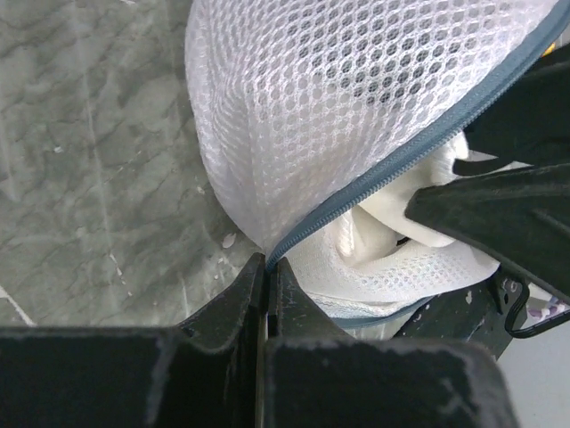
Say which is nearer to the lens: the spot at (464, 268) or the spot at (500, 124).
The spot at (500, 124)
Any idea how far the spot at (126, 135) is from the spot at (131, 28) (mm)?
42 mm
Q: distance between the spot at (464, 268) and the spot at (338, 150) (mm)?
100 mm
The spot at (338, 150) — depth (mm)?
107 mm
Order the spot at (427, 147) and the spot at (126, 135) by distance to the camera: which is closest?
The spot at (427, 147)
